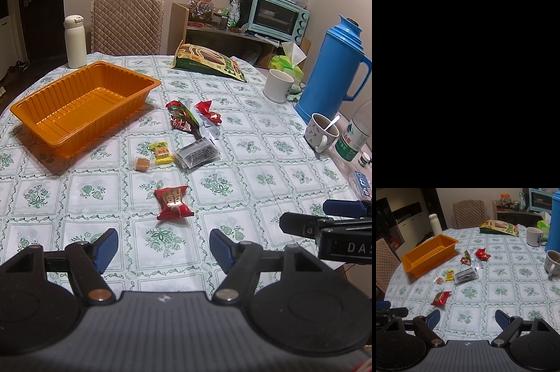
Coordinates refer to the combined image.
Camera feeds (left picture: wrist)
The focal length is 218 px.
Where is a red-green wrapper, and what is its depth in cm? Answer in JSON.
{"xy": [183, 116], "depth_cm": 44.2}
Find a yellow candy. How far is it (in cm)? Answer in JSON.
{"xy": [161, 153], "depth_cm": 37.6}
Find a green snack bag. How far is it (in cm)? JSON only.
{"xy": [210, 63], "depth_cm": 62.7}
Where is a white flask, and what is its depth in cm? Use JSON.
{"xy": [76, 42], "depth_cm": 55.3}
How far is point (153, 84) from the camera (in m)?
0.43
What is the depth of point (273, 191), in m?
0.36
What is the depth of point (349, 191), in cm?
36.3
